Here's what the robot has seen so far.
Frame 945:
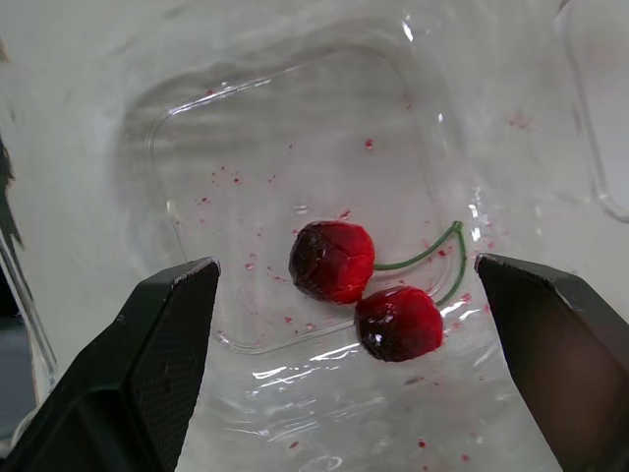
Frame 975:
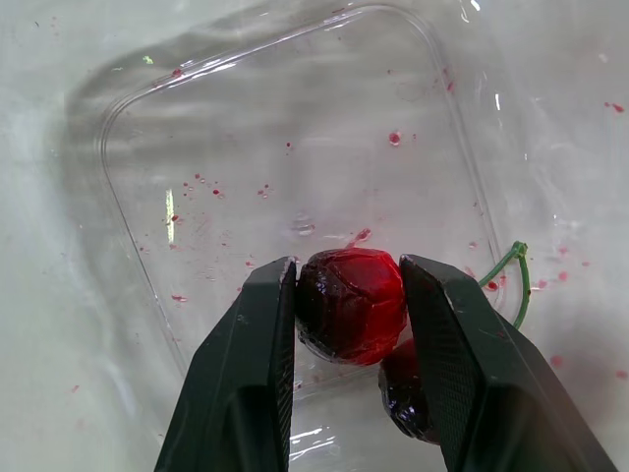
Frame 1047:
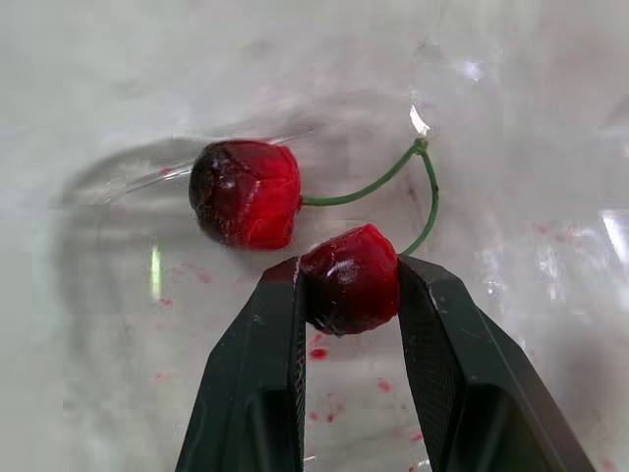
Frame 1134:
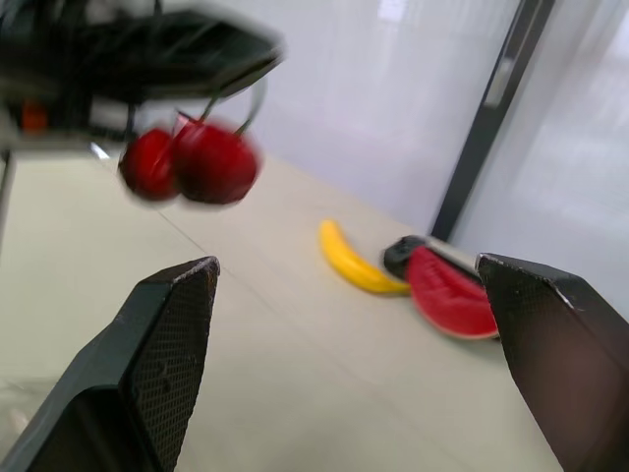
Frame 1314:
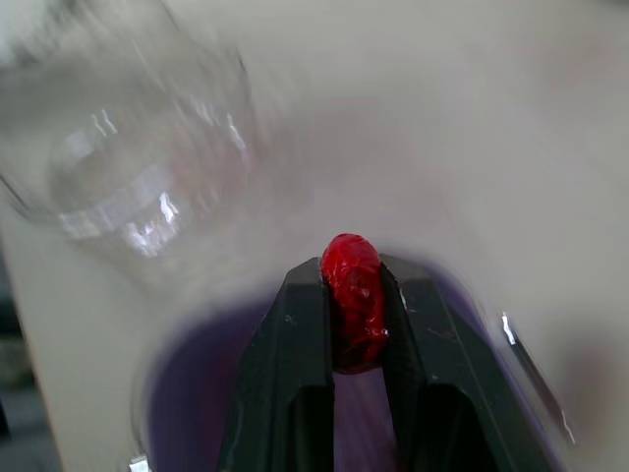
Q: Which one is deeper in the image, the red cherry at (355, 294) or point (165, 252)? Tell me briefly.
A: Point (165, 252) is the more distant one.
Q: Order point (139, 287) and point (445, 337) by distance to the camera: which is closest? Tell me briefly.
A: Point (445, 337) is in front.
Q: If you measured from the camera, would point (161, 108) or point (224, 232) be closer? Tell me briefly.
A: That would be point (224, 232).
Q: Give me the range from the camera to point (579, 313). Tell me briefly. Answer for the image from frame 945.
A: Approximately 65 millimetres.
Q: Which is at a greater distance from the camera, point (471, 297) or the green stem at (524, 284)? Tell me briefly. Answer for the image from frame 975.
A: The green stem at (524, 284) is deeper.
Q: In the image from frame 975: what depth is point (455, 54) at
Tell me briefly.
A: Around 104 millimetres.
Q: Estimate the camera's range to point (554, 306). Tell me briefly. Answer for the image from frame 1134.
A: 70 millimetres, roughly.
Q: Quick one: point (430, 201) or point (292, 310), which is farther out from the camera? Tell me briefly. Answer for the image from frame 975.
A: Point (430, 201) is the more distant one.
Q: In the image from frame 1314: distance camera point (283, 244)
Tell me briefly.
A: The depth is 259 millimetres.
